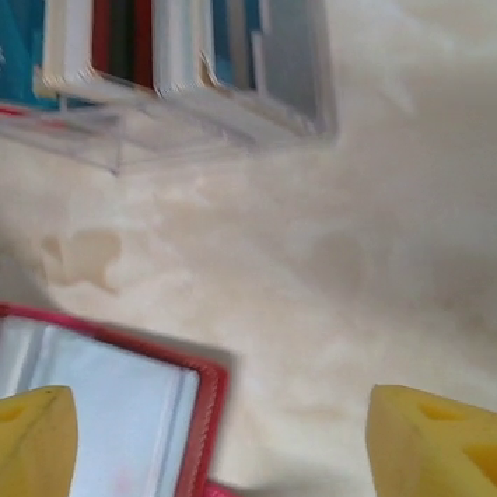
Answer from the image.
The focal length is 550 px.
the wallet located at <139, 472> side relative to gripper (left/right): left
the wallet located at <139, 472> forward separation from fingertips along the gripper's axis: 2.9 in
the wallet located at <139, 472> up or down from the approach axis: down
